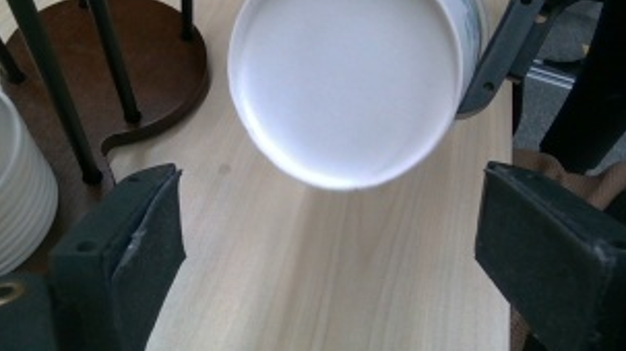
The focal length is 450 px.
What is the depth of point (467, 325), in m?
0.200
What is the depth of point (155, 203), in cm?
8.6
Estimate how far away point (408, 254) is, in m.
0.214
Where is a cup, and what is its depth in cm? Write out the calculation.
Location: (362, 29)
Opposite edges: (238, 20), (459, 102)
Apparent size = sqrt((459 - 238)**2 + (102 - 20)**2) = 236 px
True size ~ 5.2 cm
Depth = focal length * true size / apparent size = 450 * 5.2 / 236 = 9.9 cm
